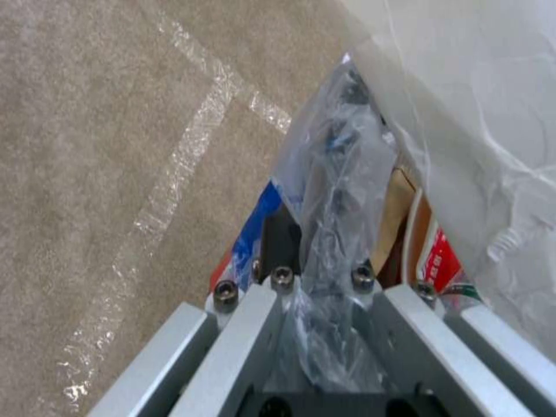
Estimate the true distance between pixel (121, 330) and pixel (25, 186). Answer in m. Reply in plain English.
Between pixel (121, 330) and pixel (25, 186), the distance is 0.191 m.
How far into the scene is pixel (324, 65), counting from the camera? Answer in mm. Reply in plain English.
Relative to the camera, pixel (324, 65) sits at a depth of 689 mm.
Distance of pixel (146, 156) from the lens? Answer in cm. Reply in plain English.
The range from the camera to pixel (146, 156) is 44.4 cm.
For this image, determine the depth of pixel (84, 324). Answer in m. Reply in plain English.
The camera is separated from pixel (84, 324) by 0.346 m.
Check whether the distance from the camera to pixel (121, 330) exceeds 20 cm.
yes
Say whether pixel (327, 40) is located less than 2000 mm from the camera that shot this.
yes
